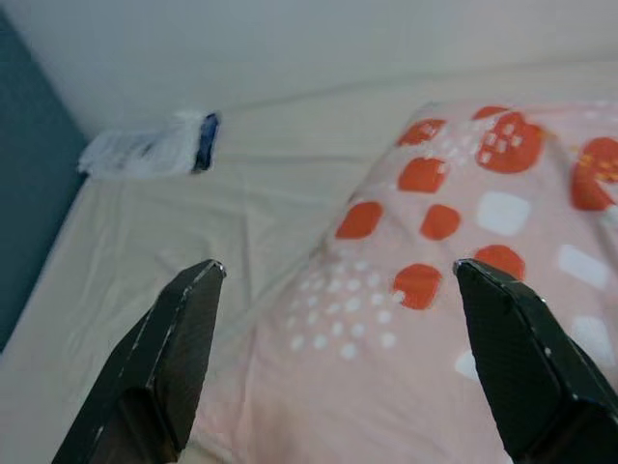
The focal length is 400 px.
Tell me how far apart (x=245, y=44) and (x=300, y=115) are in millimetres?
191

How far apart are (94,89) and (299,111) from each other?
47.8 centimetres

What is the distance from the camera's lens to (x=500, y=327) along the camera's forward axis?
87mm

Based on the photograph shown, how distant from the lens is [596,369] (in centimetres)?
7.0

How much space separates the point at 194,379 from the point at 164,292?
0.02 m

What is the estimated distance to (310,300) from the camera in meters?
0.41

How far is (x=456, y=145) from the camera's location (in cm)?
47.1

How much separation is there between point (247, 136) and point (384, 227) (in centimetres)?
55.9

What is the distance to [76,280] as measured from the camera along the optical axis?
0.71 metres

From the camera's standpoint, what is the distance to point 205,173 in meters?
0.86

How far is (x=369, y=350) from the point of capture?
34.8 centimetres

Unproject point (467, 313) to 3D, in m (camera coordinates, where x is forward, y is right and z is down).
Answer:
(0.106, 0.042, 0.022)

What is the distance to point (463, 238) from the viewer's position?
1.270ft

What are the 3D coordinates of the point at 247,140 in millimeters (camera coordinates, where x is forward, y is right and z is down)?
(889, -147, -206)

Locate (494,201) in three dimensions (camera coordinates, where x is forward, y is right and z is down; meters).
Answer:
(0.407, 0.188, -0.032)

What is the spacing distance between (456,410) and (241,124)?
79.5 cm

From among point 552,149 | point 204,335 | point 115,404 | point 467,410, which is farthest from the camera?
point 552,149

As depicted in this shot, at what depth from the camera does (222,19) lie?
82.4 centimetres

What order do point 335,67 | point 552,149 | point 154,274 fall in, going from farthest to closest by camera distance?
point 335,67 > point 154,274 > point 552,149

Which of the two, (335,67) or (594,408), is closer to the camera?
(594,408)

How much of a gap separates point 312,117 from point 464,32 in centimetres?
38.4

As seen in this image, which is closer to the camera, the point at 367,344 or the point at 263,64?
the point at 367,344

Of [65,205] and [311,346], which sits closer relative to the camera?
[311,346]
